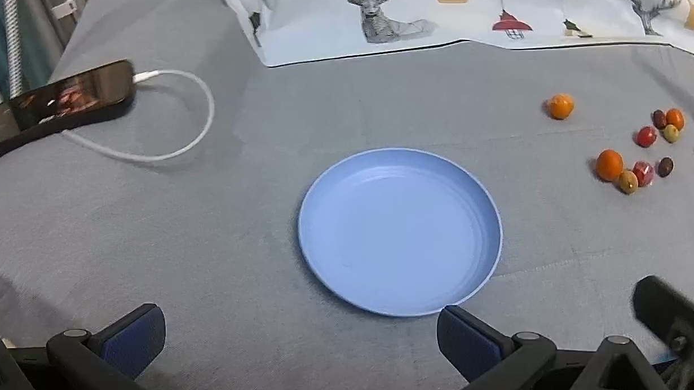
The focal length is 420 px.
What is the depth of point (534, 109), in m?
0.510
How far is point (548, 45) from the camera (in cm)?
59.7
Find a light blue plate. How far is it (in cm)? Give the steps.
Location: (399, 231)
Opposite edges: (298, 232), (502, 232)
Size in pixels = 502 - 298 = 204 px
True size: about 19.9 cm
Depth = focal length * true size / size in pixels = 420 * 19.9 / 204 = 41.0 cm
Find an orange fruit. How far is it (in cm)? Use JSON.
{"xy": [609, 165], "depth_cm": 41.0}
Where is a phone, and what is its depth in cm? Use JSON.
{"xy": [101, 94], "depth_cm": 32.9}
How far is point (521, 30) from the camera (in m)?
0.627
